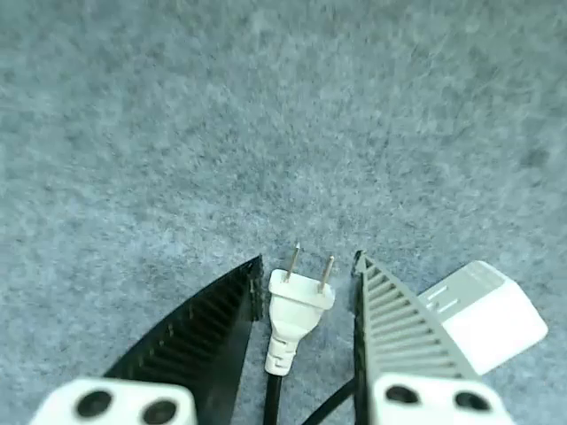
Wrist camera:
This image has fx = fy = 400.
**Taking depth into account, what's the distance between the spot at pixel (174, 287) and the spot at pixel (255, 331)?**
0.036 meters

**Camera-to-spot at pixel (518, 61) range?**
0.133 meters

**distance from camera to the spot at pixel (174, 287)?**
0.154 meters

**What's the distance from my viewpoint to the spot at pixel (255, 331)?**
0.155 meters

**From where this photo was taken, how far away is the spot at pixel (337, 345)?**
0.151 meters

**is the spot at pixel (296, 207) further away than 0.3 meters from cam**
nope

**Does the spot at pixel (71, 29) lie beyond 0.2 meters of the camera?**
nope

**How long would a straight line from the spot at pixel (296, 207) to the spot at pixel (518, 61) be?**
0.089 meters

